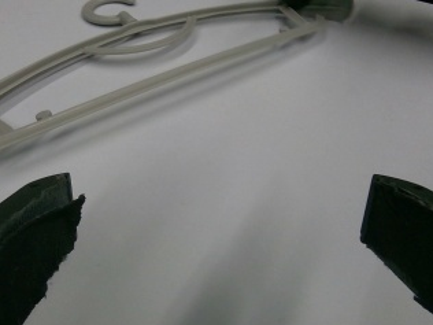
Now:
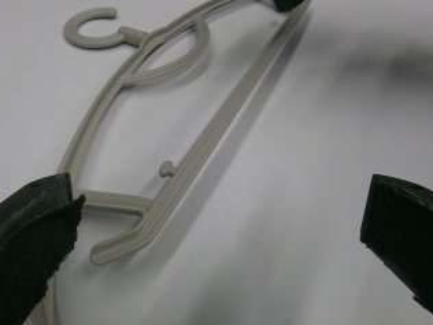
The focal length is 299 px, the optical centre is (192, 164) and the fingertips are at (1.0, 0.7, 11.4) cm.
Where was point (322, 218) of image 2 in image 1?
[320, 218]
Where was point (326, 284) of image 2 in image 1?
[323, 285]
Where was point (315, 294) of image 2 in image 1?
[312, 295]
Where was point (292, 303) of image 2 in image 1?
[288, 304]
